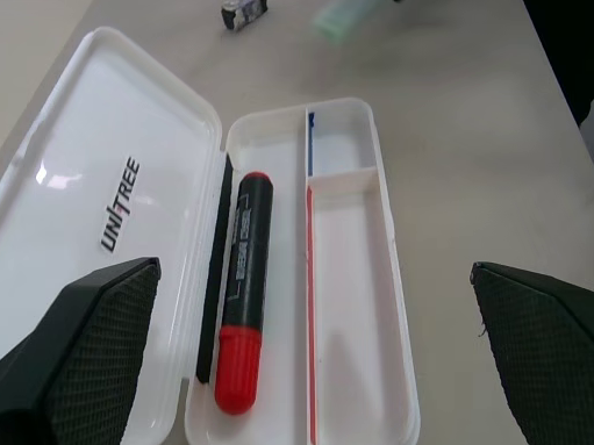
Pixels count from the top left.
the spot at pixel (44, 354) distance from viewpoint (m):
0.060
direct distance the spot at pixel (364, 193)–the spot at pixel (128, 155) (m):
0.115
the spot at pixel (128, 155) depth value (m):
0.194
